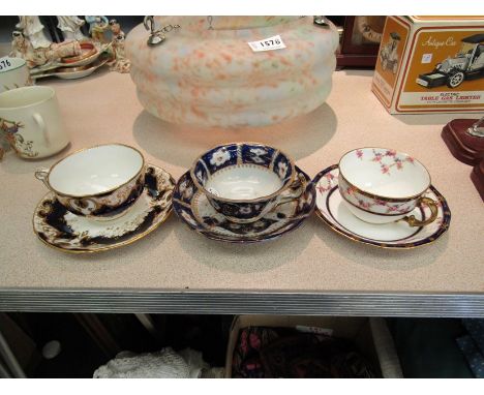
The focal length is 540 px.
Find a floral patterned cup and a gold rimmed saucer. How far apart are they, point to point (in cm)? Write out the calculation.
Floral patterned cup: pixel (246, 180), depth ≈ 56.2 cm
Gold rimmed saucer: pixel (110, 231), depth ≈ 52.6 cm
Difference across the image ≈ 14.2 cm
Depth difference = 56.2 − 52.6 = 3.6 cm
Total distance = √(difference across the image² + depth difference²) = √(14.2² + 3.6²) = 14.6 cm
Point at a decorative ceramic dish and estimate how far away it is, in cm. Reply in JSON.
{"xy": [234, 231], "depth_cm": 51.1}
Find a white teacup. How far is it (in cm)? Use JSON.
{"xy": [97, 180], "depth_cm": 57.8}
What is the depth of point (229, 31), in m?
0.588
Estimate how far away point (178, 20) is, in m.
0.597
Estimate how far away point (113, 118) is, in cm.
72.3
